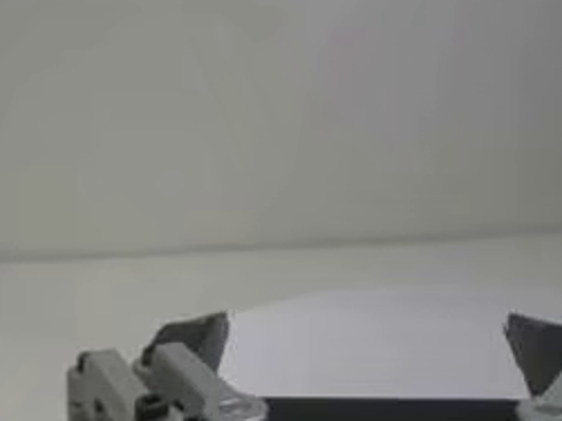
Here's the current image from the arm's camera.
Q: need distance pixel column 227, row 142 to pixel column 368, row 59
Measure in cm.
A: 14.5 cm or so.
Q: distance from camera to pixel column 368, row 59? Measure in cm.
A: 63.4 cm or so.
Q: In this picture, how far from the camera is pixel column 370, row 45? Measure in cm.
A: Estimated at 63.0 cm.
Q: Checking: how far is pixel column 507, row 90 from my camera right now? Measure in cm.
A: 63.8 cm.
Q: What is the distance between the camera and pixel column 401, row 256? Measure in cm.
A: About 64.4 cm.
